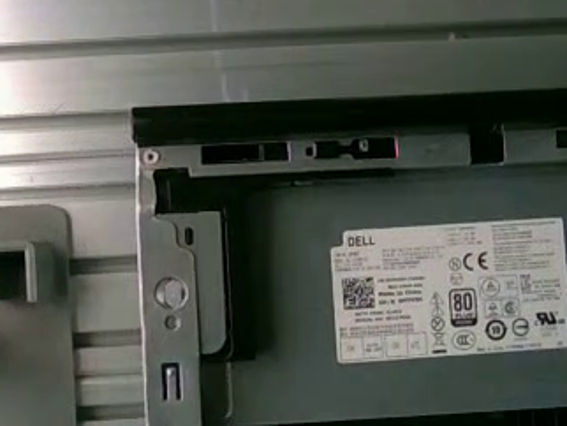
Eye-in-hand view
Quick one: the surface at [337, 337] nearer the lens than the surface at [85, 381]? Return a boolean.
true
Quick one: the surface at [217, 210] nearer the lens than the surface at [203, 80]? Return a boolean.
true
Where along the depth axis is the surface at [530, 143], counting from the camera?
The camera is 9 inches from the surface at [530, 143].
